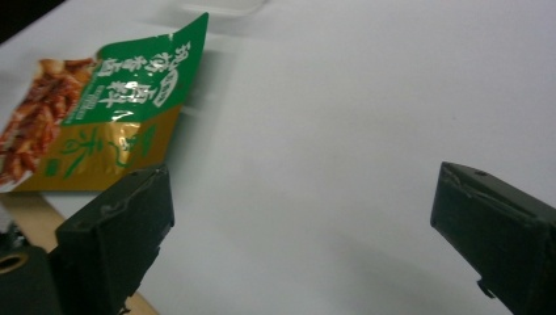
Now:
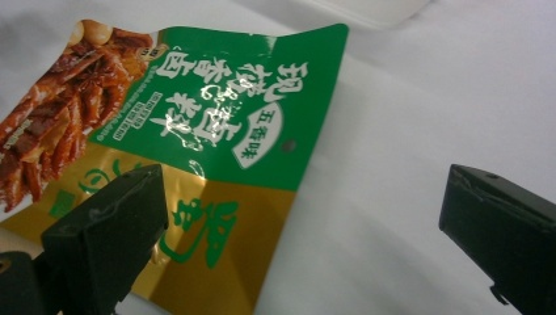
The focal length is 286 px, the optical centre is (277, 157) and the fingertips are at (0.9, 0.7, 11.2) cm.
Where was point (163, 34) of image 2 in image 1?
[99, 53]
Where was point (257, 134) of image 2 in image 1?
[165, 88]
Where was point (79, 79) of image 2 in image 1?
[45, 96]
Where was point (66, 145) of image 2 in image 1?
[45, 133]
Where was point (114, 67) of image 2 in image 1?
[69, 81]
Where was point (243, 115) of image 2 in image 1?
[157, 82]
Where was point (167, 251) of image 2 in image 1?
[120, 164]
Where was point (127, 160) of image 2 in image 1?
[88, 127]
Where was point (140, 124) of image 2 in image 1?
[93, 105]
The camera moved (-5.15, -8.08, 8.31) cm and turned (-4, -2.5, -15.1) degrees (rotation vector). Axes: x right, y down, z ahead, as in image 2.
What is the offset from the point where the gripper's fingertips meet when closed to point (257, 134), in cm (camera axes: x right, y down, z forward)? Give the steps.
Match in image 1: (165, 88)
Lens distortion: small
With the camera's turn undone = (165, 88) rotated by (4, 2.5, 15.1) degrees = (201, 42)
Parallax in y = 42 - 134 = -92 px
Pixels from centre = 42 - 157 = -115 px
Depth = (focal length × move down - pixels from centre × move ahead) / parallax = (286 × (-8.08) - (-115) × 8.31) / (-92) = (-2310.88 - (-955.65)) / (-92) = -1355.23 / (-92) = 14.7 cm
Right of the camera = (x - centre x) × depth / focal length = (257 - 277) × 14.7 / 286 = -1.0 cm
Down from the camera = (y - centre y) × depth / focal length = (134 - 157) × 14.7 / 286 = -1.2 cm
Offset = (right, down, depth) - fingertips = (-1.0, -1.2, 14.7) - (0.9, 0.7, 11.2) = (-1.9, -1.9, 3.5) cm
Between the fingers? no
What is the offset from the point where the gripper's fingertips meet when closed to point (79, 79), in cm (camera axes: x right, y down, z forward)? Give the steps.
Match in image 1: (45, 96)
Lens distortion: small
With the camera's turn undone = (45, 96) rotated by (4, 2.5, 15.1) degrees = (86, 21)
Parallax in y = 21 - 79 = -58 px
Pixels from centre = 21 - 157 = -136 px
Depth = (focal length × move down - pixels from centre × move ahead) / parallax = (286 × (-8.08) - (-136) × 8.31) / (-58) = (-2310.88 - (-1130.16)) / (-58) = -1180.72 / (-58) = 20.4 cm
Right of the camera ≈ -14.3 cm
Down from the camera ≈ -5.6 cm
Offset = (right, down, depth) - fingertips = (-14.3, -5.6, 20.4) - (0.9, 0.7, 11.2) = (-15.2, -6.3, 9.2) cm
Between the fingers? no
